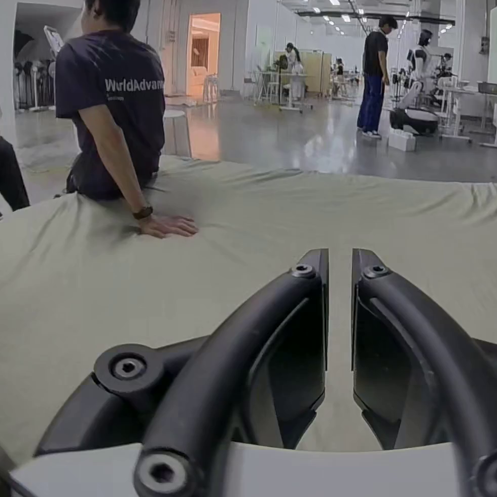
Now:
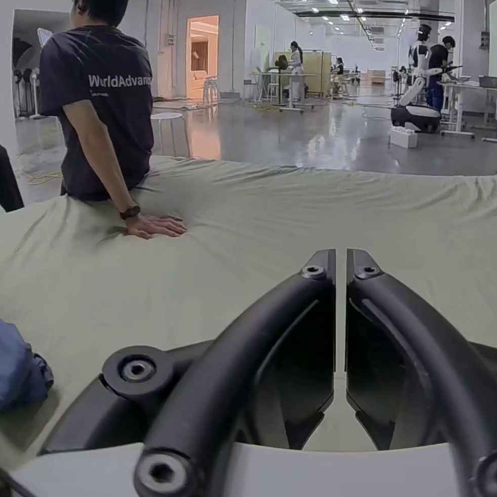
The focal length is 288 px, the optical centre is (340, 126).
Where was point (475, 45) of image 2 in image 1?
[475, 50]
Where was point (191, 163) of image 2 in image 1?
[198, 164]
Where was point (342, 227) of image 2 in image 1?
[348, 229]
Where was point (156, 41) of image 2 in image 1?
[157, 38]
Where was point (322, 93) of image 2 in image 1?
[322, 93]
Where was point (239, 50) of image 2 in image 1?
[239, 48]
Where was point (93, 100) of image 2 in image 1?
[109, 104]
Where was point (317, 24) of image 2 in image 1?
[318, 23]
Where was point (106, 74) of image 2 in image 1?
[122, 79]
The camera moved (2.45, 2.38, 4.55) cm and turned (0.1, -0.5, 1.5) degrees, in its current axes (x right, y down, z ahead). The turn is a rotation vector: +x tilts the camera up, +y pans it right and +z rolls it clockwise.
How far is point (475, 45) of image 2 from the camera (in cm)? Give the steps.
Match in image 1: (475, 50)
Lens distortion: too large to triangulate
Depth by eye ≈ 530.6 cm
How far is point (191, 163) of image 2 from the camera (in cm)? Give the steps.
Match in image 1: (198, 164)
Lens distortion: too large to triangulate
Depth by eye ≈ 103.5 cm
